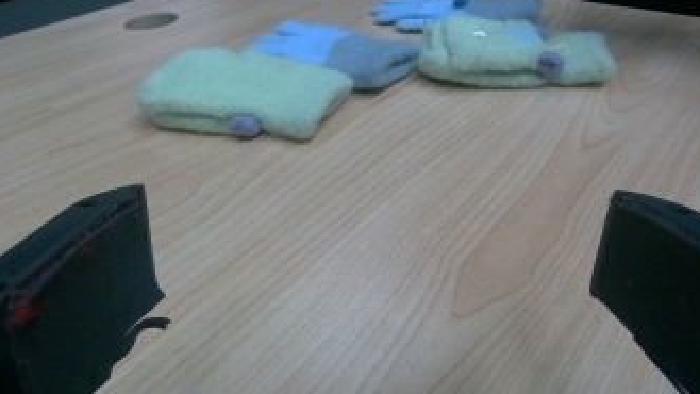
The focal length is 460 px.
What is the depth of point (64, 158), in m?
0.246
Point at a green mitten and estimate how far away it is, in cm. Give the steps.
Pixel: (222, 90)
Opposite edges: (142, 82), (339, 105)
Apparent size = sqrt((339 - 142)^2 + (105 - 82)^2) = 198 px
Real size: about 11.3 cm
Depth = focal length * real size / apparent size = 460 * 11.3 / 198 = 26.3 cm
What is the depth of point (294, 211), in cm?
20.0
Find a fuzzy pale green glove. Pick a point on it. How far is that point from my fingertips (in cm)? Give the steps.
Where the fingertips would meet: pixel (371, 216), depth: about 11.2 cm
Fuzzy pale green glove: pixel (481, 52), depth: about 27.2 cm
Ahead = object depth - fingertip depth = 27.2 - 11.2 = 16.0 cm
Right of the fingertips: about 8.1 cm
Down from the fingertips: about -8.8 cm
Straight-line distance = sqrt(ahead^2 + right^2 + down^2) = sqrt(16.0^2 + 8.1^2 + (-8.8)^2) = 20.0 cm
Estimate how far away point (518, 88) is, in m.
0.281
